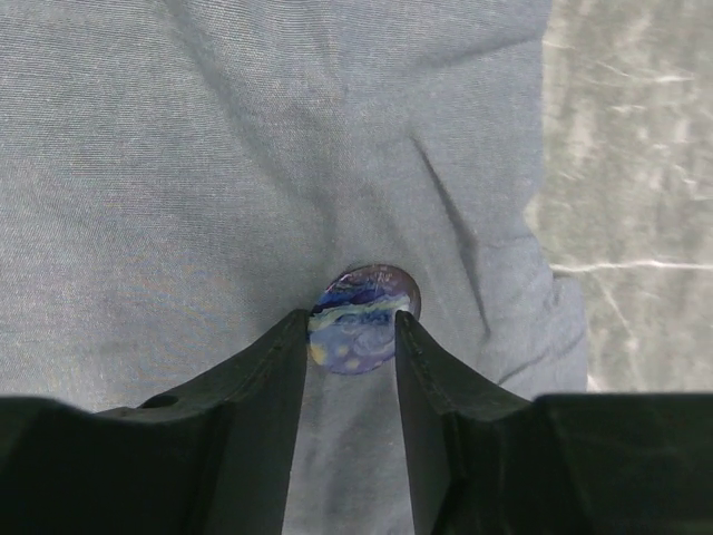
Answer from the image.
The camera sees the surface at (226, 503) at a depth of 7 cm.
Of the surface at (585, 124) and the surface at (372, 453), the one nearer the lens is the surface at (585, 124).
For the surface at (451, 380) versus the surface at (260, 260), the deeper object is the surface at (260, 260).
